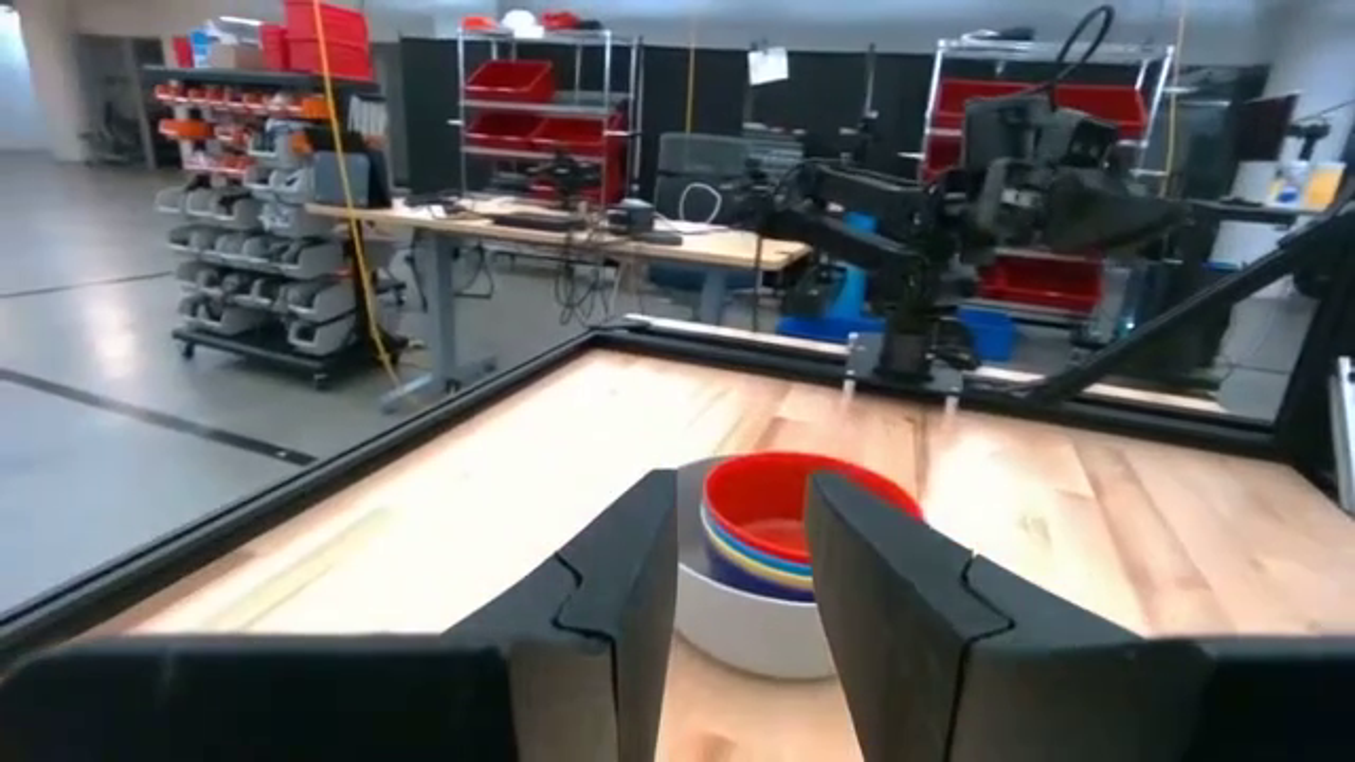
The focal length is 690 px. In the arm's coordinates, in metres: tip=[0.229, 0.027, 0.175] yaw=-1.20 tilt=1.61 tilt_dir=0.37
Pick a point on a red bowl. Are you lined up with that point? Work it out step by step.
Red bowl: at (788, 494)
Going straight down, the gripper lands: below the picture
Error right in the picture ≈ 0.065 m
Error up in the picture ≈ 0.275 m
Picture right, in the arm's axes = (cos(yaw), sin(yaw)) = (cos(-1.20), sin(-1.20)) = (0.362, -0.932)
Picture up, in the arm's axes = (-sin(yaw), cos(yaw)) = (0.932, 0.362)
Move = error right * picture right + error up * picture up = 0.065 * (0.362, -0.932) + 0.275 * (0.932, 0.362) = (0.280, 0.039) m
New position = tip + move = (0.229, 0.027) + (0.280, 0.039) = (0.509, 0.066) m
Length of the move = sqrt(0.280^2 + 0.039^2) = 0.283 m
Lined up (within 0.02 m)? 0.283 >= 0.02, so no
